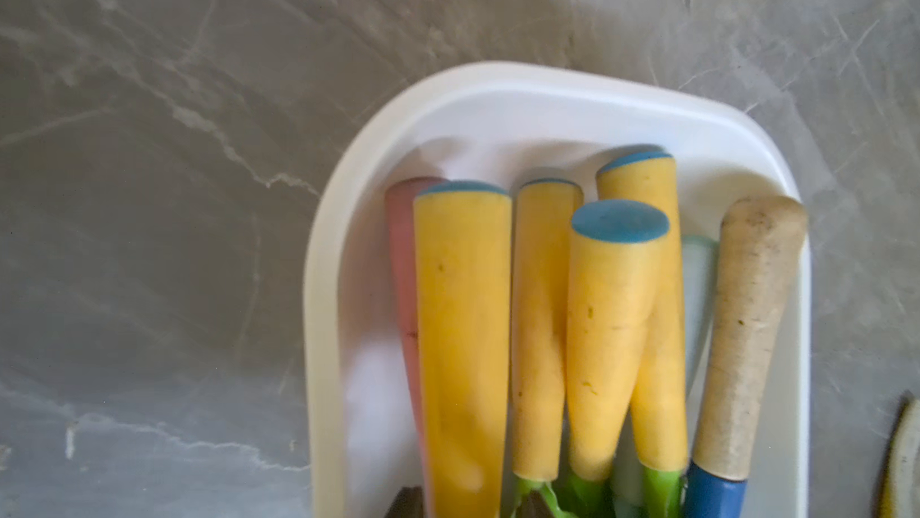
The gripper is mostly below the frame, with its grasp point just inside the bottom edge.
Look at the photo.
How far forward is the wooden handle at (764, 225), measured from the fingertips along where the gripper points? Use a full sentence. The axial distance from the jaws to the wooden handle at (764, 225) is 5.1 cm.
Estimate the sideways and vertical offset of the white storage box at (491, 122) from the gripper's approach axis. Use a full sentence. The gripper should go 0.8 cm to the right and 8.2 cm up.
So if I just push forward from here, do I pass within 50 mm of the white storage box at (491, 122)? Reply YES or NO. NO
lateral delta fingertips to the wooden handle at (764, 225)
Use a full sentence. Lining my fingers up with the wooden handle at (764, 225) takes a sideways move of 9.4 cm to the right.
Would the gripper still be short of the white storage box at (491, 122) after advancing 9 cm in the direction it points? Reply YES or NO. NO
